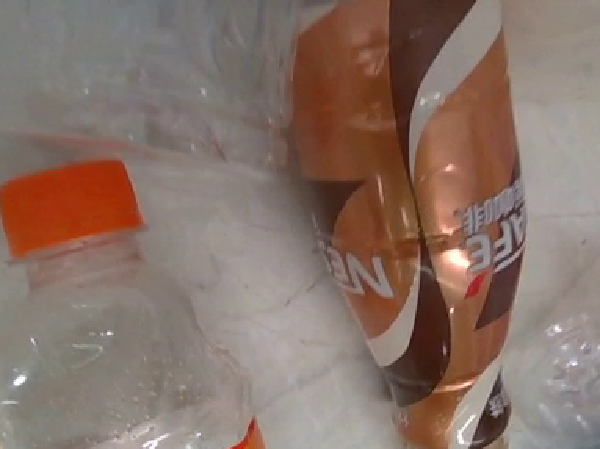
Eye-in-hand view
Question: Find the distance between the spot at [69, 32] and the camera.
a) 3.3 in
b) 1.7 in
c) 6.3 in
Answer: c

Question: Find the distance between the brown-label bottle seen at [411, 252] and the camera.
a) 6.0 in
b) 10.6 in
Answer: a

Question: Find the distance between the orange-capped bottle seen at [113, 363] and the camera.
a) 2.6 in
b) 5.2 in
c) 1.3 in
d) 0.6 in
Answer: b

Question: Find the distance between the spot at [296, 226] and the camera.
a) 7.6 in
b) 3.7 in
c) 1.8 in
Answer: a

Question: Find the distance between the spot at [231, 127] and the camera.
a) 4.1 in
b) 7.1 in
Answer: b

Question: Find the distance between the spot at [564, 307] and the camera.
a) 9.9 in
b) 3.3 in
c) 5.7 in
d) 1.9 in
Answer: a

